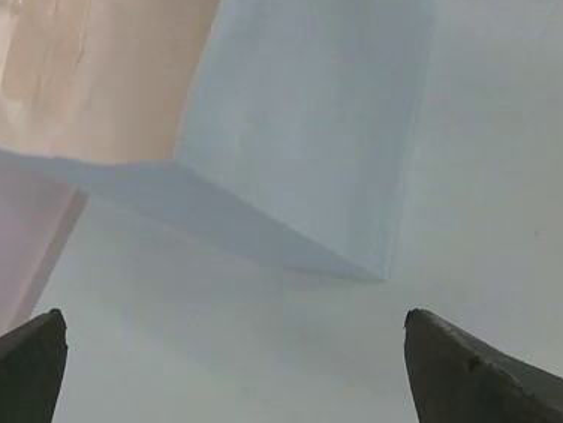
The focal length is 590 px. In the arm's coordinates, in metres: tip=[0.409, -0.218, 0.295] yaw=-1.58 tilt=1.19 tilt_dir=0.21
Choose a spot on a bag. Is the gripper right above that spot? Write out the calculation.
Bag: at (229, 101)
Spot straight below the gripper: (438, 378)
Gap right in the image ≈ -0.021 m
Gap up in the image ≈ 0.089 m
Image right, in the arm's axes = (cos(yaw), sin(yaw)) = (cos(-1.58), sin(-1.58)) = (-0.009, -1.000)
Image up, in the arm's axes = (-sin(yaw), cos(yaw)) = (1.000, -0.009)
Move = gap right * image right + gap up * image up = -0.021 * (-0.009, -1.000) + 0.089 * (1.000, -0.009) = (0.089, 0.020) m
Target = tip + move = (0.409, -0.218) + (0.089, 0.020) = (0.498, -0.198) m
Distance to move = sqrt(0.089^2 + 0.020^2) = 0.091 m
Lined up (within 0.02 m)? 0.091 >= 0.02, so no
